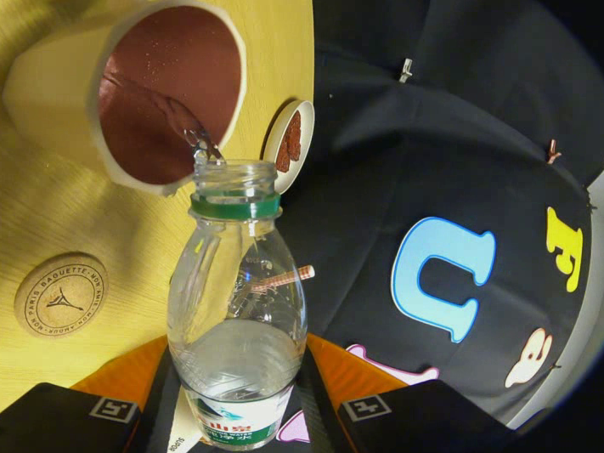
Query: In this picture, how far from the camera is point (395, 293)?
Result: About 0.607 m.
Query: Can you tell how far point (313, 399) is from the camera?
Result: About 0.085 m.
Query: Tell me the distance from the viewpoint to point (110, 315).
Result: About 0.212 m.
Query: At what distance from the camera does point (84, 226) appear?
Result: About 0.160 m.
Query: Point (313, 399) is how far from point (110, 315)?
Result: About 0.231 m.
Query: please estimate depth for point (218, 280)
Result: About 0.091 m.
